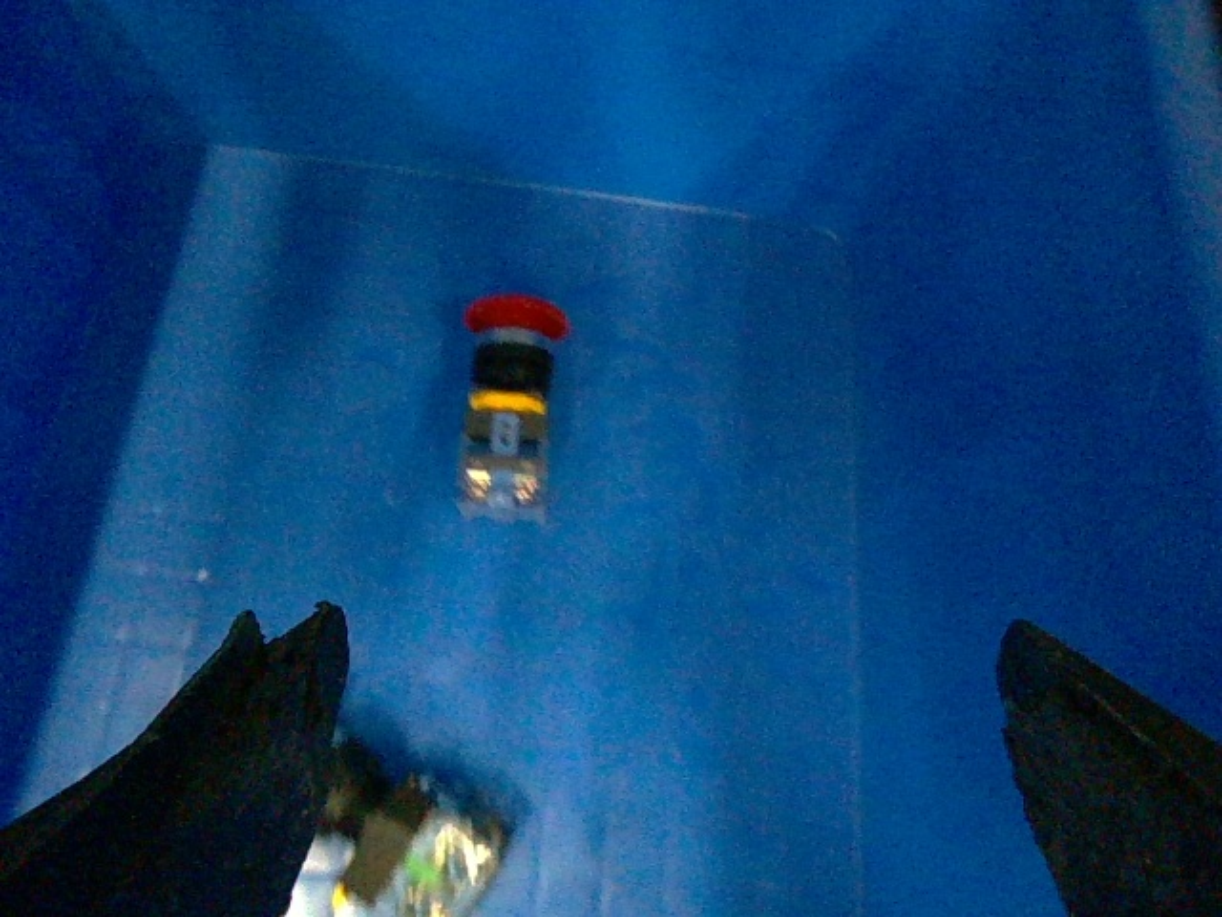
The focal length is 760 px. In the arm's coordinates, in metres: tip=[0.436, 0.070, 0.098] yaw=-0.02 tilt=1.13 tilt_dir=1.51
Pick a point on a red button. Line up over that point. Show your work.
Red button: at (510, 404)
Where the gripper would land: (581, 850)
Offset right in the picture ≈ -0.035 m
Offset up in the picture ≈ 0.142 m
Picture right, in the arm's axes = (cos(yaw), sin(yaw)) = (cos(-0.02), sin(-0.02)) = (1.000, -0.020)
Picture up, in the arm's axes = (-sin(yaw), cos(yaw)) = (0.020, 1.000)
Move = offset right * picture right + offset up * picture up = -0.035 * (1.000, -0.020) + 0.142 * (0.020, 1.000) = (-0.032, 0.143) m
New position = tip + move = (0.436, 0.070) + (-0.032, 0.143) = (0.404, 0.213) m
Distance to move = sqrt((-0.032)^2 + 0.143^2) = 0.147 m
Lined up already (within 0.02 m)? 0.147 >= 0.02, so no
